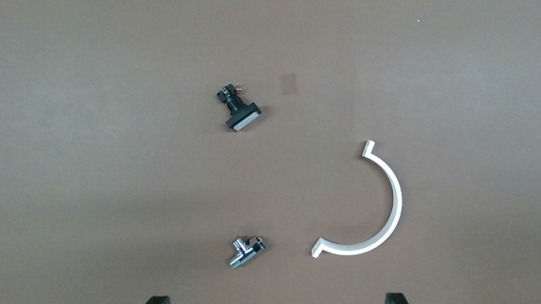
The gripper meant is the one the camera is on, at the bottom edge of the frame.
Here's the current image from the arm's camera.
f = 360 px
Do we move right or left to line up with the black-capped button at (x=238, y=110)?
Left.

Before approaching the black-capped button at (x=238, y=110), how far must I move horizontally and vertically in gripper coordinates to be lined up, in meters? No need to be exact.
Left: 0.08 meters and up: 0.11 meters.

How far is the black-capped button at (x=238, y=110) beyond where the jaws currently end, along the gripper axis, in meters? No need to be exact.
0.37 meters.

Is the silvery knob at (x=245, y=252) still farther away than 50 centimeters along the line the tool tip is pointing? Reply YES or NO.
NO.

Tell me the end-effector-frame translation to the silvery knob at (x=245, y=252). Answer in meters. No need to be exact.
Left: 0.08 meters, down: 0.10 meters and forward: 0.37 meters.

